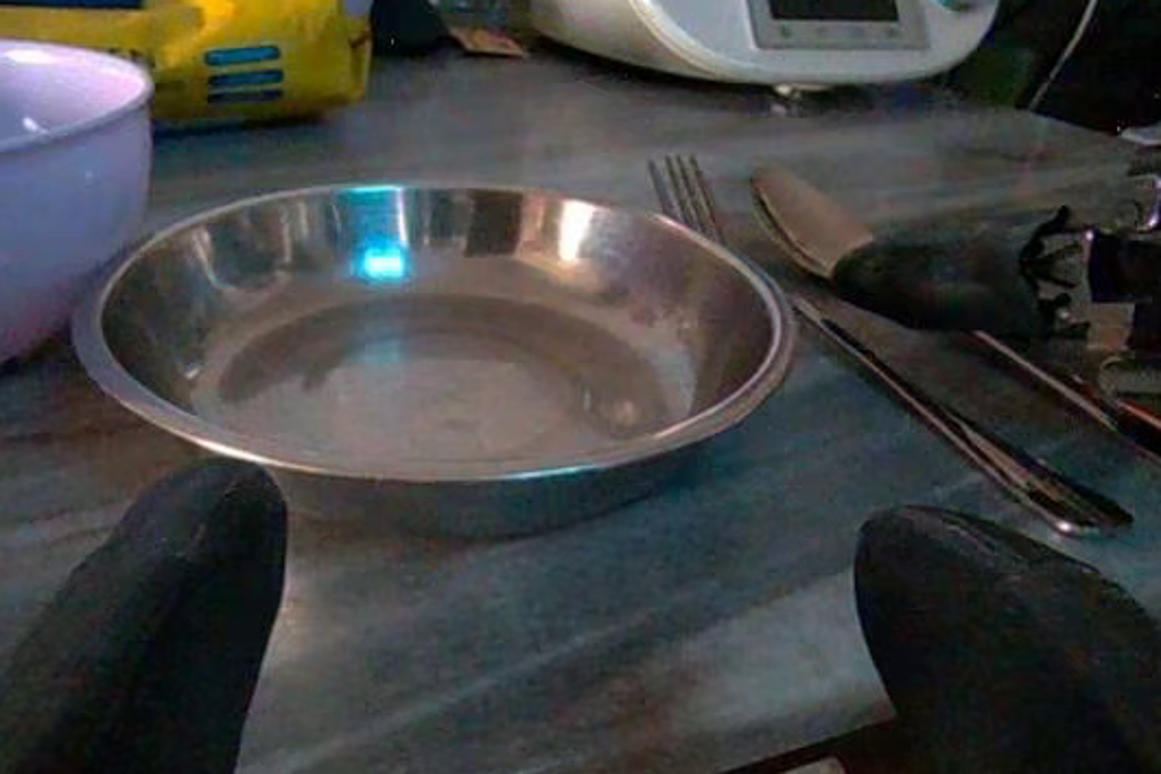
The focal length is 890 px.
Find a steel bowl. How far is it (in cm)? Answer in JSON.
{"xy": [442, 350], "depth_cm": 23.5}
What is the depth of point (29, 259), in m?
0.18
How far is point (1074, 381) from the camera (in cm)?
23.2
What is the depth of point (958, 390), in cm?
22.9
